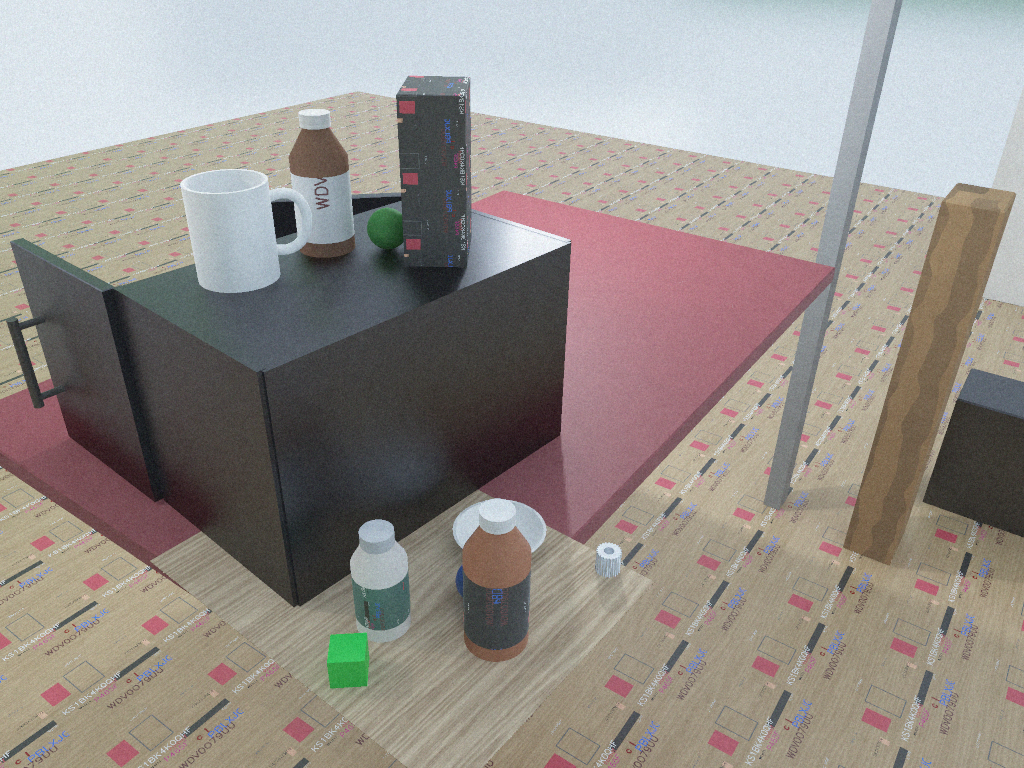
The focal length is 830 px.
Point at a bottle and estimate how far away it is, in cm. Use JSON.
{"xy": [322, 186], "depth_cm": 82.1}
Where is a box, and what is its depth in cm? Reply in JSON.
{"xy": [435, 170], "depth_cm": 79.0}
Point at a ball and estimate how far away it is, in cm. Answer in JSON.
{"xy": [386, 228], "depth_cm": 85.3}
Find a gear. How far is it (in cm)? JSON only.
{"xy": [608, 560], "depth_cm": 81.0}
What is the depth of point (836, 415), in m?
2.596
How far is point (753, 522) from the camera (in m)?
2.144
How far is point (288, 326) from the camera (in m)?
0.721
